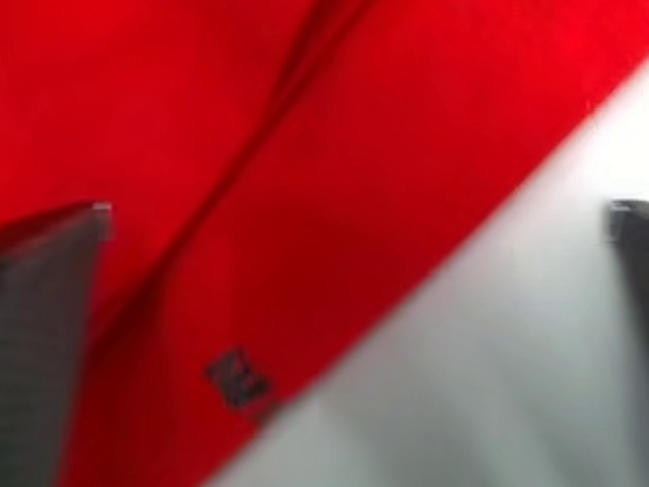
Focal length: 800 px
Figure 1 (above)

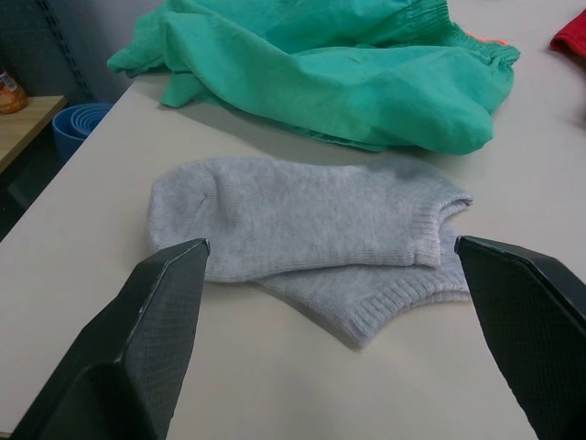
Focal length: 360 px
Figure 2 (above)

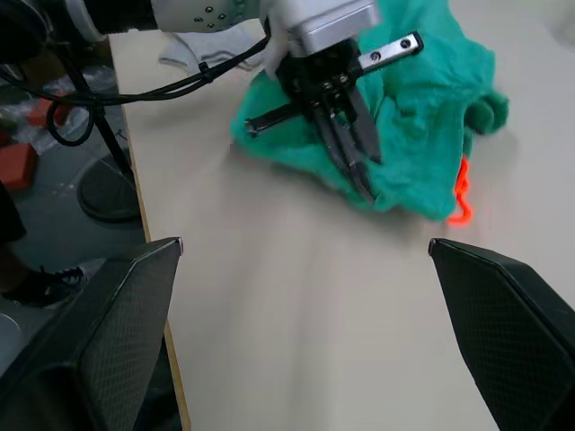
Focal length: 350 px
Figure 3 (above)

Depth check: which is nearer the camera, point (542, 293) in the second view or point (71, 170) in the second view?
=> point (542, 293) in the second view
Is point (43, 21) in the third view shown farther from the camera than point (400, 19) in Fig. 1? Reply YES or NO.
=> YES.
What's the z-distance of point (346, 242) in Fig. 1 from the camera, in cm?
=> 11.0
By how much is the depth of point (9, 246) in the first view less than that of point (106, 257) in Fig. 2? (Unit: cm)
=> 11.7
